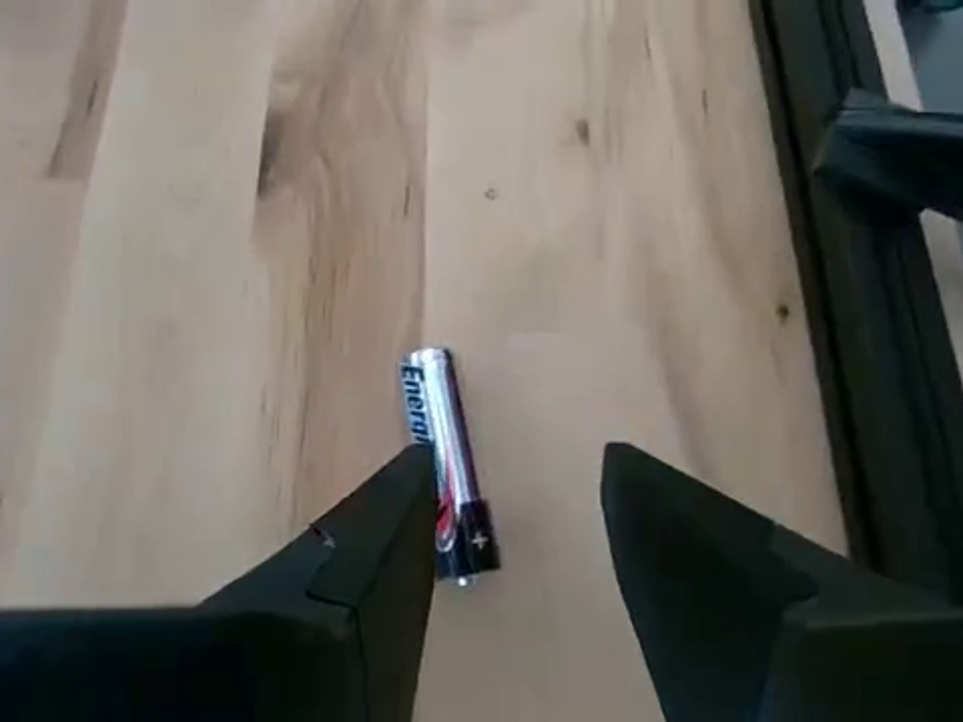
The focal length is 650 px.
Operator: If the hand keeps moving straight where it points, how far until the fingertips are level with the battery at pixel (464, 542)? Give it in inches. Tell me briefly.
Robot: Approx. 0.7 inches.
Operator: Looking through the gripper camera, what's the vertical distance between the gripper's aim line and the battery at pixel (464, 542)? Give it in inches. Tell me briefly.
Robot: I'd say 1.1 inches down.
Operator: How far must the arm move sideways so the gripper is aligned with the battery at pixel (464, 542)? Give it in inches. Tell me briefly.
Robot: 0.4 inches left, approximately.
